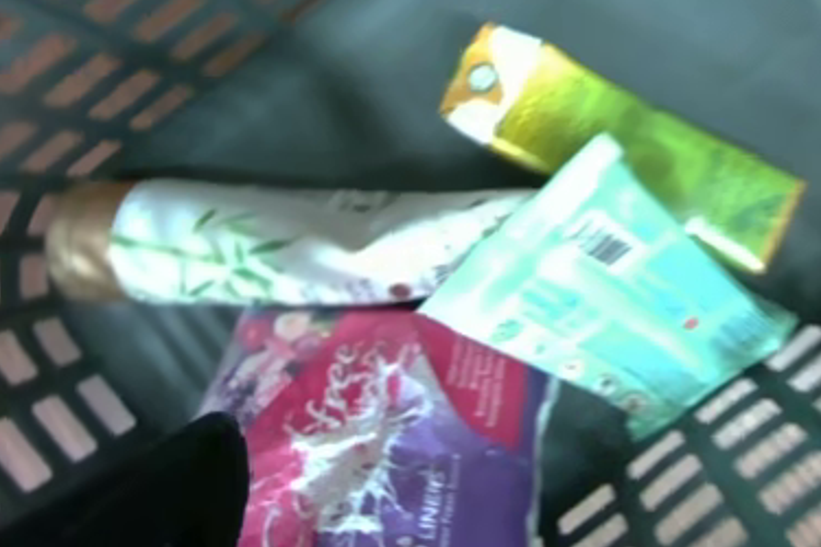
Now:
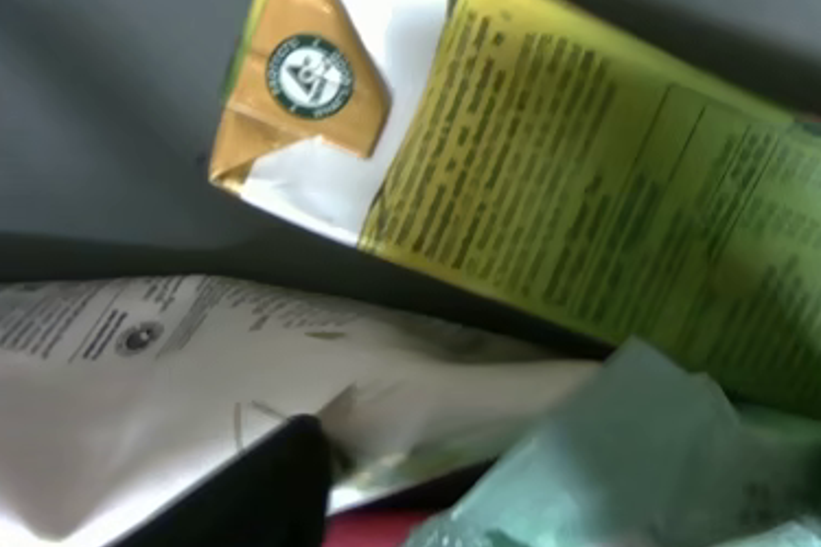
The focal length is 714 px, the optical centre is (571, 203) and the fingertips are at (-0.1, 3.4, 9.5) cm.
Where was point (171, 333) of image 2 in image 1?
[378, 205]
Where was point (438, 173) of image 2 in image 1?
[523, 117]
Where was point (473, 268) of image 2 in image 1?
[530, 150]
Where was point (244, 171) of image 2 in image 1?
[452, 109]
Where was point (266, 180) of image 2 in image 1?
[460, 113]
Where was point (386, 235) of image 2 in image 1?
[501, 136]
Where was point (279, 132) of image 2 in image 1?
[467, 96]
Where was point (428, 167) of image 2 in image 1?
[519, 114]
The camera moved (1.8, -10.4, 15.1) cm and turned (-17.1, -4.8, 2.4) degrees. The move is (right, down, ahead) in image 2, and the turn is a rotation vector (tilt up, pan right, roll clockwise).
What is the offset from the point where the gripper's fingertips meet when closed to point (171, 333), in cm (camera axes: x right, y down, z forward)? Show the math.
Match in image 1: (378, 205)
Lens distortion: small
With the camera's turn undone = (378, 205) rotated by (17.1, 4.8, -2.4) degrees = (430, -5)
Parallax in y = -5 - 333 = -338 px
Pixels from centre = -5 - 203 = -208 px
Depth = (focal length × move down - pixels from centre × move ahead) / parallax = (714 × (-10.4) - (-208) × 15.1) / (-338) = (-7425.6 - (-3140.8)) / (-338) = -4284.8 / (-338) = 12.7 cm
Right of the camera = (x - centre x) × depth / focal length = (171 - 571) × 12.7 / 714 = -7.1 cm
Down from the camera = (y - centre y) × depth / focal length = (333 - 203) × 12.7 / 714 = 2.3 cm
From the fingertips = (right, down, depth) - fingertips = (-7.1, 2.3, 12.7) - (-0.1, 3.4, 9.5) = (-7.0, -1.1, 3.2) cm
Would closing now pinch that exact spot? no
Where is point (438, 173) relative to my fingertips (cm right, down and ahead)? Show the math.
Match in image 1: (523, 117)
Lens distortion: small
With the camera's turn undone = (523, 117) rotated by (17.1, 4.8, -2.4) degrees = (573, -113)
Parallax in y = -113 - 173 = -286 px
Pixels from centre = -113 - 203 = -316 px
Depth = (focal length × move down - pixels from centre × move ahead) / parallax = (714 × (-10.4) - (-316) × 15.1) / (-286) = (-7425.6 - (-4771.6)) / (-286) = -2654 / (-286) = 9.3 cm
Right of the camera = (x - centre x) × depth / focal length = (438 - 571) × 9.3 / 714 = -1.7 cm
Down from the camera = (y - centre y) × depth / focal length = (173 - 203) × 9.3 / 714 = -0.4 cm
From the fingertips = (right, down, depth) - fingertips = (-1.7, -0.4, 9.3) - (-0.1, 3.4, 9.5) = (-1.6, -3.8, -0.2) cm
Would closing now pinch that exact spot? no
